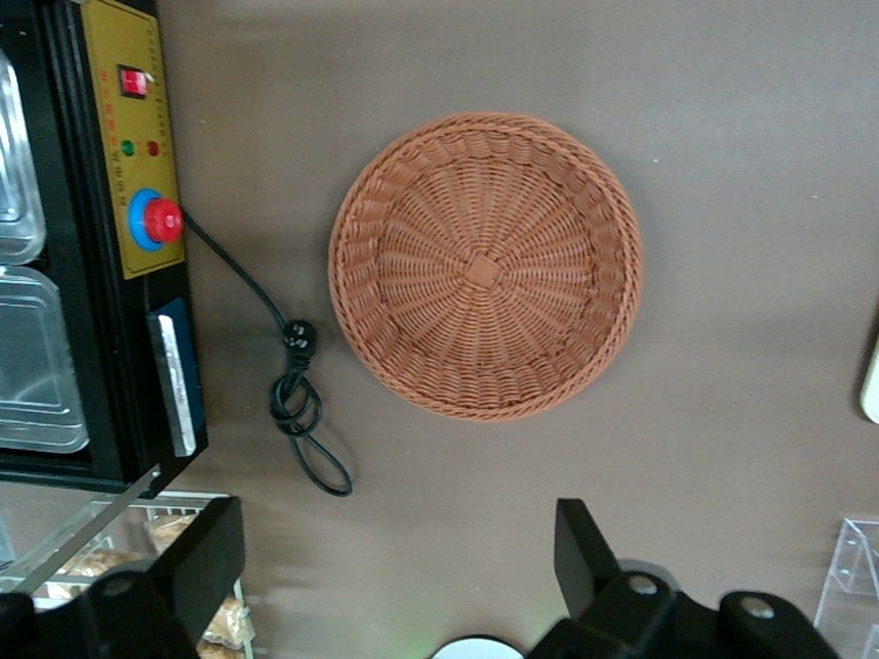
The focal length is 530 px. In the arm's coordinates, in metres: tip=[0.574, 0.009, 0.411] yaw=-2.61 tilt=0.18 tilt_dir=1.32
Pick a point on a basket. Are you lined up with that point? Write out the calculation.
Basket: pixel (486, 240)
Going straight down, the gripper lands at: (477, 276)
Offset right in the picture ≈ 0.010 m
Offset up in the picture ≈ 0.036 m
Picture right, in the arm's axes = (cos(yaw), sin(yaw)) = (cos(-2.61), sin(-2.61)) = (-0.862, -0.507)
Picture up, in the arm's axes = (-sin(yaw), cos(yaw)) = (0.507, -0.862)
Move = offset right × picture right + offset up × picture up = 0.010 × (-0.862, -0.507) + 0.036 × (0.507, -0.862) = (0.010, -0.036) m
New position = tip + move = (0.574, 0.009) + (0.010, -0.036) = (0.584, -0.027) m
Distance to move = √(0.010² + (-0.036)²) = 0.037 m
Lined up (within 0.02 m)? 0.037 ≥ 0.02, so no
